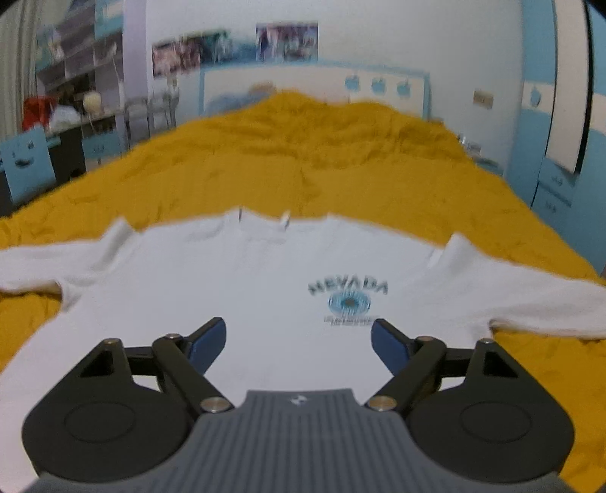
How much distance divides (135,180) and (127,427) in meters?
0.857

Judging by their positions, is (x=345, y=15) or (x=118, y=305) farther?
(x=345, y=15)

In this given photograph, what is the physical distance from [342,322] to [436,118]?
6.297ft

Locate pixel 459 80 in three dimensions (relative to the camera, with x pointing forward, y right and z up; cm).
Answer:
(145.9, 111.6, 121.1)

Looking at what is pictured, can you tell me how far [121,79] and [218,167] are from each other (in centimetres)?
160.0

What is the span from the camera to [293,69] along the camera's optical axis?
5.161 feet

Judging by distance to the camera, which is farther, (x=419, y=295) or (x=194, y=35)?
(x=194, y=35)

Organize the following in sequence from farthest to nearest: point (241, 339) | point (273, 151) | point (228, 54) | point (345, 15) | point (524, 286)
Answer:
point (228, 54) > point (345, 15) > point (273, 151) > point (524, 286) > point (241, 339)

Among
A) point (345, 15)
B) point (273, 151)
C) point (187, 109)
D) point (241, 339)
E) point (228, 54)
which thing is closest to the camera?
point (241, 339)

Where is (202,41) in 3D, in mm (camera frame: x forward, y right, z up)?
(1514, -692, 1524)

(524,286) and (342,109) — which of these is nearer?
(524,286)

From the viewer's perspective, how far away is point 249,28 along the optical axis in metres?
1.457

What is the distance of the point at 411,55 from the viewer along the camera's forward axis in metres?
1.437

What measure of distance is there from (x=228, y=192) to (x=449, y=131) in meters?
1.350

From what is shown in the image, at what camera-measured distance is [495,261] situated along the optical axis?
0.363 meters

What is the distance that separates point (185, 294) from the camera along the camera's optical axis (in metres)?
0.324

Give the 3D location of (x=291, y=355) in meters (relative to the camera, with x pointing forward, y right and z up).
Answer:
(0.250, -0.007, -0.092)

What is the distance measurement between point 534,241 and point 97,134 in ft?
7.811

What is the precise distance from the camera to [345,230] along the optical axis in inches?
18.12

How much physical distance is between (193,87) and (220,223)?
1.814 metres

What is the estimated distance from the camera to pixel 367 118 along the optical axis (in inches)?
49.22

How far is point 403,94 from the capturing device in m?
1.550

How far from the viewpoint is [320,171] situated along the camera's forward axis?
0.725 meters
